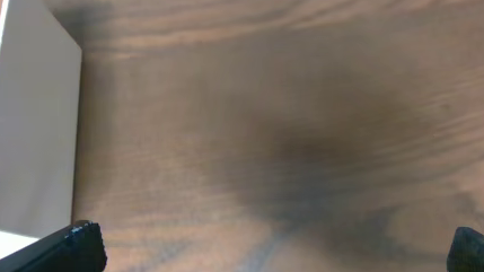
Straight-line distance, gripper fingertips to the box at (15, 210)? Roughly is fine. 20 cm
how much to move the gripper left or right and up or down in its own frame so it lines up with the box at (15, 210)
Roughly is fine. left by 16 cm, down by 7 cm
